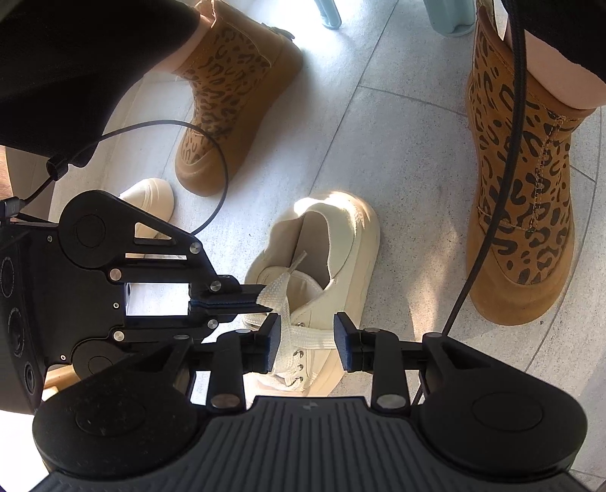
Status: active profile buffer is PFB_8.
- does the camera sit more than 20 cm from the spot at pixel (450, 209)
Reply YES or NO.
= YES
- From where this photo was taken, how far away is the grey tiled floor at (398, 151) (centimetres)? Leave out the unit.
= 27.6
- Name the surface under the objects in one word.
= Floor
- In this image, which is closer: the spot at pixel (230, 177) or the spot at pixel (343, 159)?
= spot at pixel (343, 159)
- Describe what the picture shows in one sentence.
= Black robotic grippers are working at the laces of a cream-coloured shoe, with a person's leopard-print brown boots nearby.
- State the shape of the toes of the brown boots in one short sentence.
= The toes of the brown boots are rounded.
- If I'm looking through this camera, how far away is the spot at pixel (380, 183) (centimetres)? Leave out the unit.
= 28.4
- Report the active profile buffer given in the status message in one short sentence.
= The active profile buffer is PFB_8.
